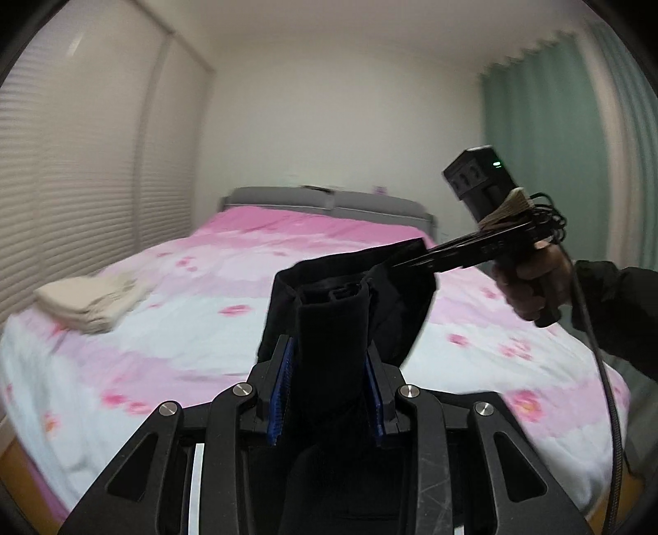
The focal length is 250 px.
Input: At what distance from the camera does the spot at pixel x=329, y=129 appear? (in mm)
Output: ~2171 mm
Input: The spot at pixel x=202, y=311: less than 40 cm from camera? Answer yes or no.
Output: no
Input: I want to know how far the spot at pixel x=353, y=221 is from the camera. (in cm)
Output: ~176.9 cm
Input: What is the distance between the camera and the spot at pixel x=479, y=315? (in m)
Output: ~0.646 m
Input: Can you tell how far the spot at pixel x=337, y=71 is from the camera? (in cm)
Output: ~198.9 cm
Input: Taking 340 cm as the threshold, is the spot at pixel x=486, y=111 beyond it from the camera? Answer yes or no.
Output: no
